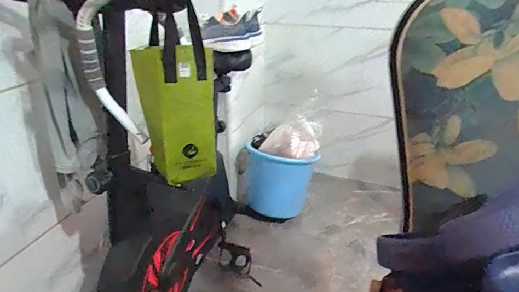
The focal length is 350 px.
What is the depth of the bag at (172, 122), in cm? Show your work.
Endpoints: (177, 45), (184, 182)
Physical span ~ 30.6 cm
Span in pixels = sqrt((184 - 177)**2 + (182 - 45)**2) = 137 px
Depth = focal length * physical span / span in pixels = 350 * 30.6 / 137 = 78.2 cm
